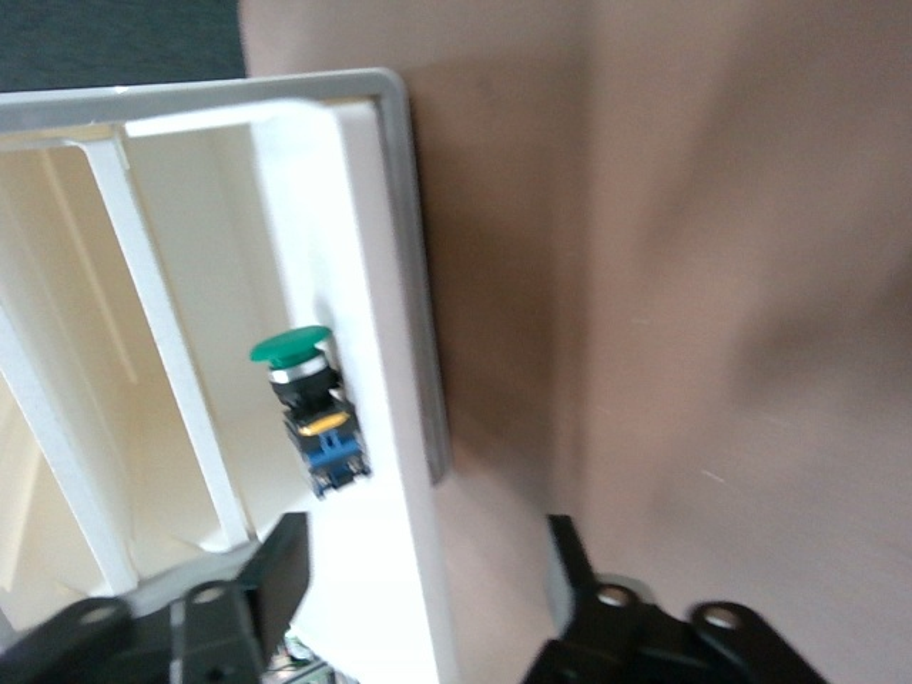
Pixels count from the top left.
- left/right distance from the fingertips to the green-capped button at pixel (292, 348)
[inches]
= 2.8 to the left
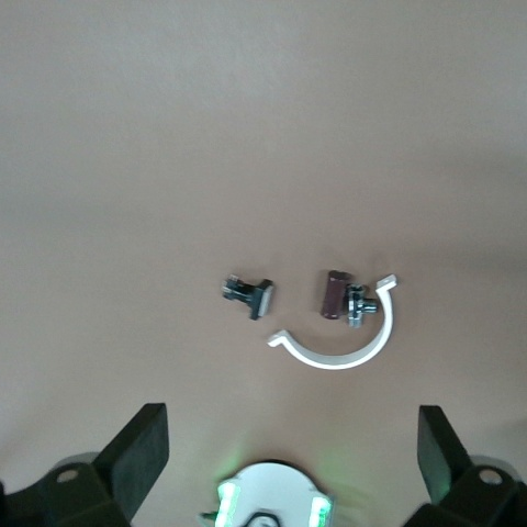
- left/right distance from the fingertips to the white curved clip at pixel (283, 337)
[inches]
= 1.6 to the left
